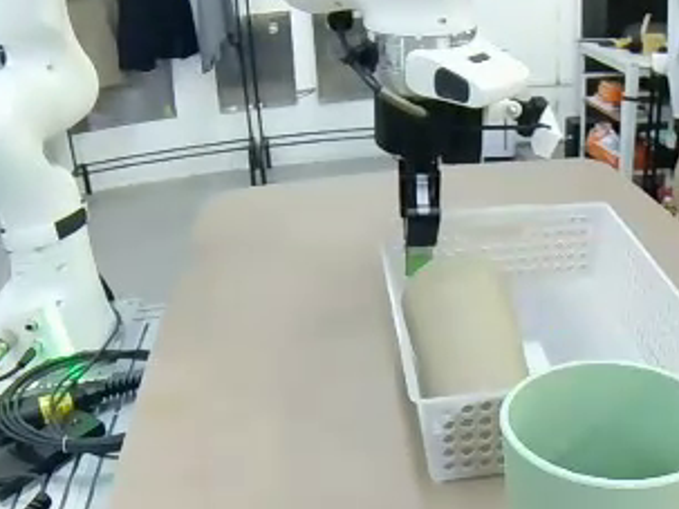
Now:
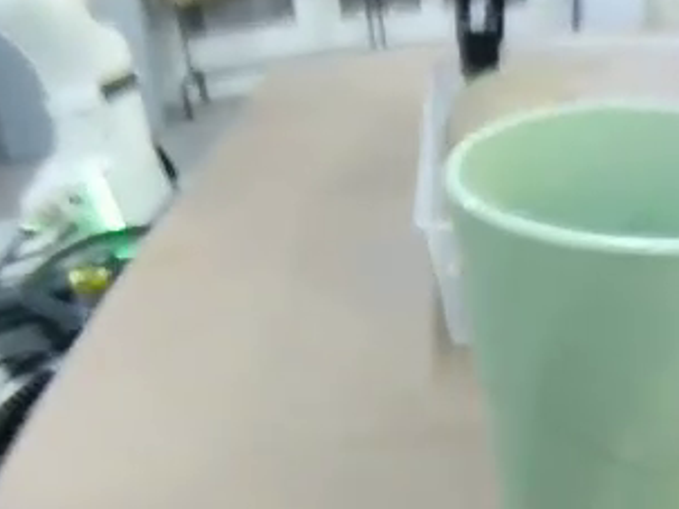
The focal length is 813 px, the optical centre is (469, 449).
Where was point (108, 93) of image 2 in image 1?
[61, 229]
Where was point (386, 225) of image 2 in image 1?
[351, 372]
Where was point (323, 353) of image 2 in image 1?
[329, 489]
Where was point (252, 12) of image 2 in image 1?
[134, 107]
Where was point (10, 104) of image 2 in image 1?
out of view
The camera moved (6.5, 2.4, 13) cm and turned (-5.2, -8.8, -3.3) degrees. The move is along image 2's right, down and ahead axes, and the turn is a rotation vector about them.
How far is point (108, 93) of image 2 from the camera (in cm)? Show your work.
Match in image 1: (61, 229)
Lens distortion: too large to triangulate
Depth by eye ≈ 77.5 cm
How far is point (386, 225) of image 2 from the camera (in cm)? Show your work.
Match in image 1: (351, 372)
Lens distortion: too large to triangulate
Depth by eye ≈ 51.8 cm
